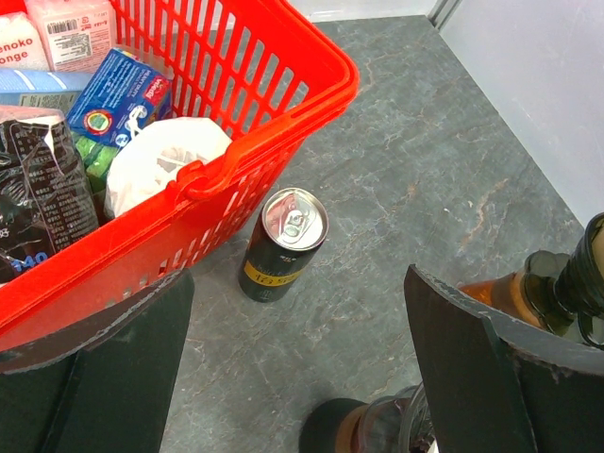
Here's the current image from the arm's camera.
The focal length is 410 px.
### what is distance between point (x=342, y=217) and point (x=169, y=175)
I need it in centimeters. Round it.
roughly 24 cm

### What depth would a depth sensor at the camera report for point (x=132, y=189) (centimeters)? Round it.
It's roughly 32 cm from the lens.

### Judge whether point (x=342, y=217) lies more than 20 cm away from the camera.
yes

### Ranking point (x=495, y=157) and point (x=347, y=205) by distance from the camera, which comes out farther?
Point (x=495, y=157) is further.

